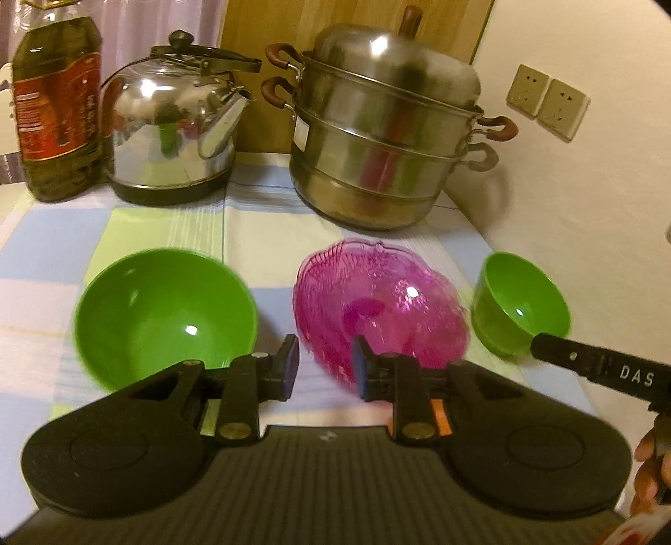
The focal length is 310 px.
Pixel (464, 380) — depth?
approx. 8.1 cm
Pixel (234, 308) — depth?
approx. 25.3 cm
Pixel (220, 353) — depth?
approx. 25.6 cm
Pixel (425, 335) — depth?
approx. 31.4 cm
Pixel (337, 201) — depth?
approx. 43.2 cm
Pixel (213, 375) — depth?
approx. 9.0 cm
